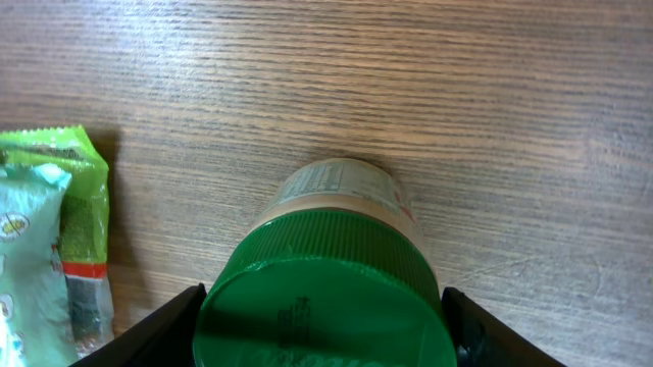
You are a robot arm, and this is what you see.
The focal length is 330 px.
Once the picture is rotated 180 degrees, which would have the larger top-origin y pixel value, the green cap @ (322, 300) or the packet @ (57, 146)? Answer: the packet
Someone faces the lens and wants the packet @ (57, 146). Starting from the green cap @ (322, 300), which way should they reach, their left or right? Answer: right
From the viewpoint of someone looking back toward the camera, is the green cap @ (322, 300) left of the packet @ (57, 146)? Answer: yes
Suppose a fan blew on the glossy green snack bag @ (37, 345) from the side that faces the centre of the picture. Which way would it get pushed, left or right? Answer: left
